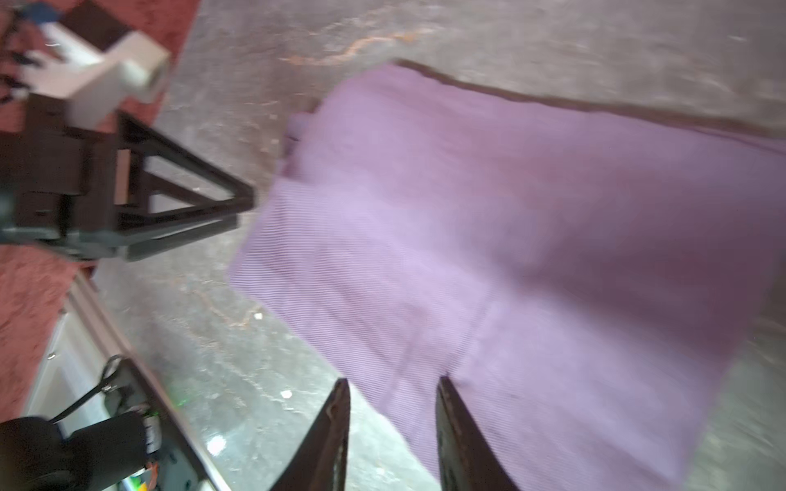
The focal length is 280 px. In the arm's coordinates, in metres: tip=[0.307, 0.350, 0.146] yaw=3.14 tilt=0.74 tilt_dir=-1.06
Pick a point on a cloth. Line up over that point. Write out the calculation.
Cloth: at (492, 222)
Where the gripper would land: (459, 340)
Error right in the image ≈ 0.030 m
Error up in the image ≈ 0.080 m
Image right, in the arm's axes = (cos(yaw), sin(yaw)) = (cos(3.14), sin(3.14)) = (-1.000, 0.002)
Image up, in the arm's axes = (-sin(yaw), cos(yaw)) = (-0.002, -1.000)
Move = error right × image right + error up × image up = 0.030 × (-1.000, 0.002) + 0.080 × (-0.002, -1.000) = (-0.030, -0.080) m
Goal = tip + move = (0.307, 0.350) + (-0.030, -0.080) = (0.277, 0.270) m
Length of the move = √((-0.030)² + (-0.080)²) = 0.085 m
Lined up before moving (within 0.02 m)? 0.085 ≥ 0.02, so no
